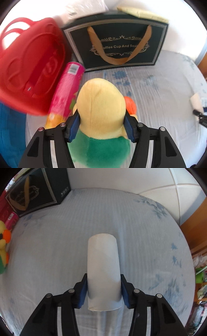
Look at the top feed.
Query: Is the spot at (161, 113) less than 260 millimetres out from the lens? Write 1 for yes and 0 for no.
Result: 1
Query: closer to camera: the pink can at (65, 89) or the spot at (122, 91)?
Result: The pink can at (65, 89) sits closer.
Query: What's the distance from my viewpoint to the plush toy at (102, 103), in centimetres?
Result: It's 9.2 centimetres away.
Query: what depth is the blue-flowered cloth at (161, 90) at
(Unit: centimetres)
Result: About 20.4 centimetres from the camera.
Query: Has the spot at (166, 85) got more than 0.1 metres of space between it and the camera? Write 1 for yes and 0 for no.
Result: 1
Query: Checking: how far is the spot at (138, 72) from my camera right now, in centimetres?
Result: I'd estimate 24.8 centimetres.
